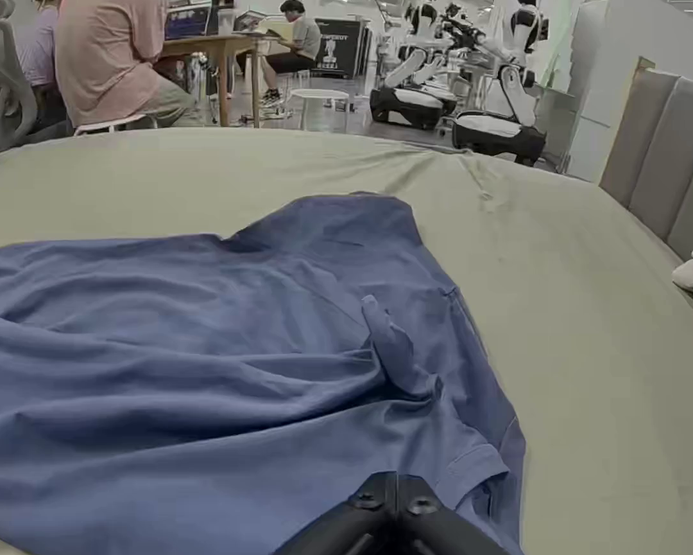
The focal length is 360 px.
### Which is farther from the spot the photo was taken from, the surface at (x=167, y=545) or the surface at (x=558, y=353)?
The surface at (x=558, y=353).

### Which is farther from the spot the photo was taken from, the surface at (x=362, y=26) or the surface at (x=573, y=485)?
The surface at (x=362, y=26).

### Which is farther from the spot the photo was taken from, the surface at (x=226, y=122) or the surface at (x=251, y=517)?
The surface at (x=226, y=122).

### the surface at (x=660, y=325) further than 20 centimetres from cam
Yep.

